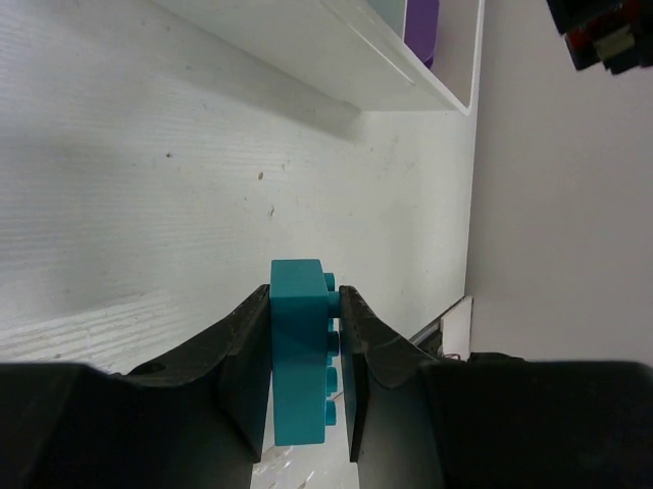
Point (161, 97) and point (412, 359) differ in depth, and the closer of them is point (412, 359).
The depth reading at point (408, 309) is 52.1 centimetres.
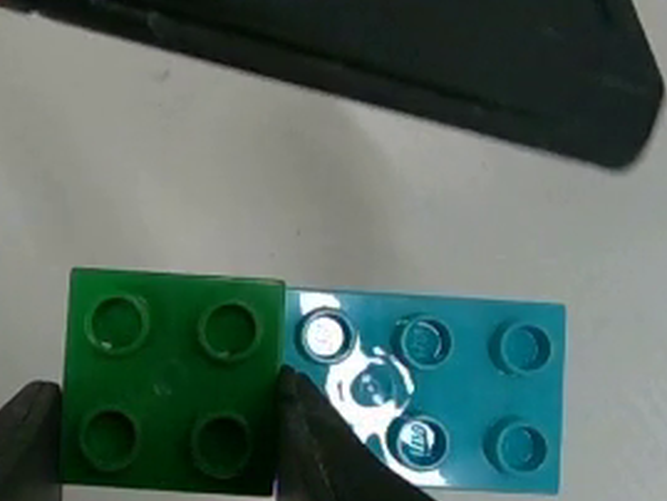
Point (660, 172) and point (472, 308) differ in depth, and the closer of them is point (472, 308).
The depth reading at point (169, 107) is 27.9 centimetres.
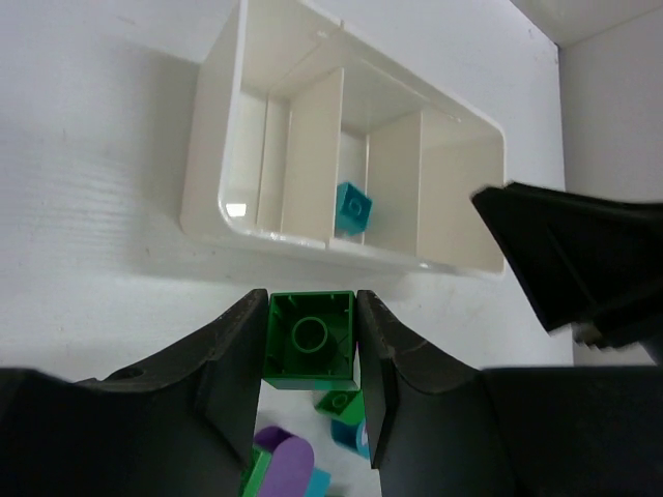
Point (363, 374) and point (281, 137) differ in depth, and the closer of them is point (363, 374).
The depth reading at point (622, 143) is 67.7 centimetres.
